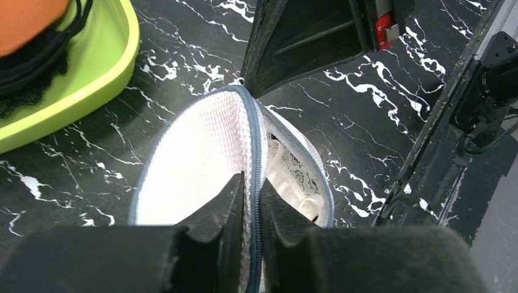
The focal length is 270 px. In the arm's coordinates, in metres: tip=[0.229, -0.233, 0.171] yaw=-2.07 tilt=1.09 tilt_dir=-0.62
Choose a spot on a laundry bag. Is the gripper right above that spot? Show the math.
Laundry bag: at (227, 137)
Going straight down, the gripper lands at: (250, 182)
Offset right in the image ≈ -0.012 m
Offset up in the image ≈ 0.026 m
Image right, in the arm's axes = (cos(yaw), sin(yaw)) = (cos(-2.07), sin(-2.07)) = (-0.479, -0.878)
Image up, in the arm's axes = (-sin(yaw), cos(yaw)) = (0.878, -0.479)
Move = offset right * image right + offset up * image up = -0.012 * (-0.479, -0.878) + 0.026 * (0.878, -0.479) = (0.029, -0.002) m
New position = tip + move = (0.229, -0.233) + (0.029, -0.002) = (0.258, -0.235) m
Length of the move = sqrt(0.029^2 + (-0.002)^2) = 0.029 m
Lined up (within 0.02 m)? 0.029 >= 0.02, so no
